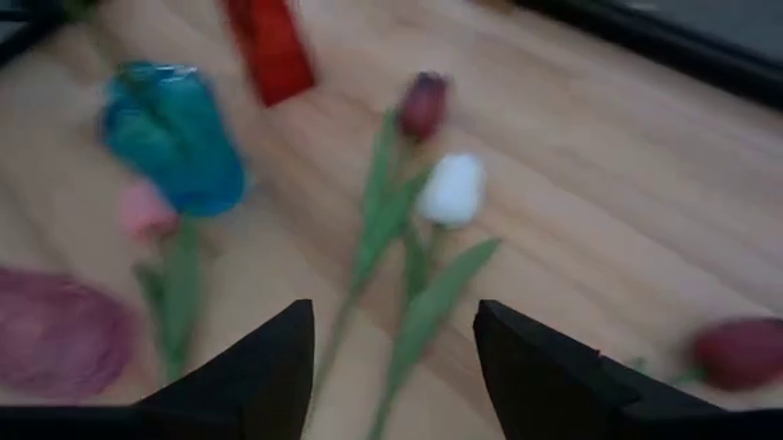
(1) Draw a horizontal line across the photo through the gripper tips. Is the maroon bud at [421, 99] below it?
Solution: No.
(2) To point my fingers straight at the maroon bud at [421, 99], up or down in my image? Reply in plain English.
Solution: Going by the hand-eye camera, the hand must shift toward the maroon bud at [421, 99] up.
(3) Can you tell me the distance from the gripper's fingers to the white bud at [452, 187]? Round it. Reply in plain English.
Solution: The white bud at [452, 187] is located 16 cm from the end effector's fingertips.
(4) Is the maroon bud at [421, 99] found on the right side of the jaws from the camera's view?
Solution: yes
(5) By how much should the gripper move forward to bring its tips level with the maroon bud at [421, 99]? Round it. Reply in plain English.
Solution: The approach-axis offset between the TCP and the maroon bud at [421, 99] is 20 cm.
